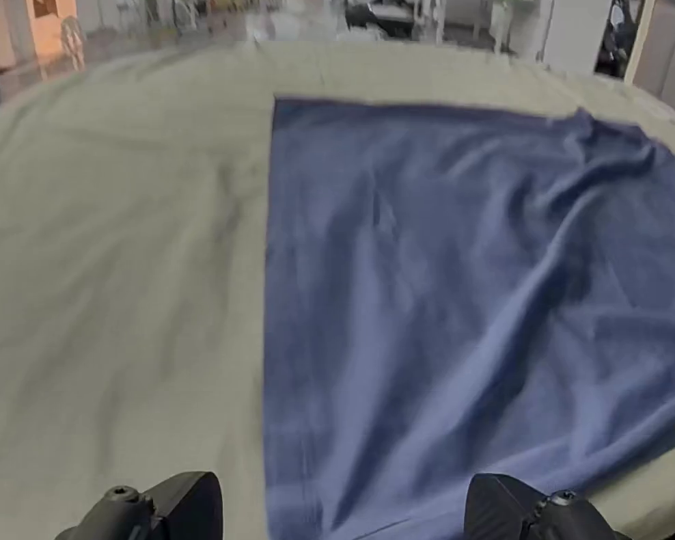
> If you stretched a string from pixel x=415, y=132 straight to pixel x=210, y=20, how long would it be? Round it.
625 centimetres
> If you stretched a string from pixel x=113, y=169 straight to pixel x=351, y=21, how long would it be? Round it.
409 centimetres
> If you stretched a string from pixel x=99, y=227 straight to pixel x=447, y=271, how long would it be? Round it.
26 centimetres
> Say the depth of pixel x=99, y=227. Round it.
27 centimetres
